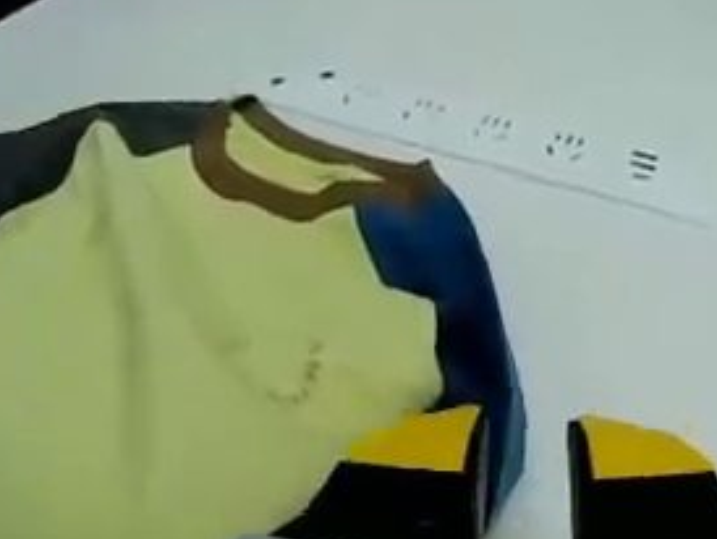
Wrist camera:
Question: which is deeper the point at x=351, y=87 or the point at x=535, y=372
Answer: The point at x=351, y=87

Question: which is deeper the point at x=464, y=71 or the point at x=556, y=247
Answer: The point at x=464, y=71

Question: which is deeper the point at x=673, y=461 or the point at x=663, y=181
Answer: The point at x=663, y=181

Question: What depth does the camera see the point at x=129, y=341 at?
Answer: About 19.2 cm

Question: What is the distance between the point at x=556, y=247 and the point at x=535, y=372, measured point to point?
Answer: About 6.4 cm

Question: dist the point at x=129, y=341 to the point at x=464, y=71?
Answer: About 25.8 cm

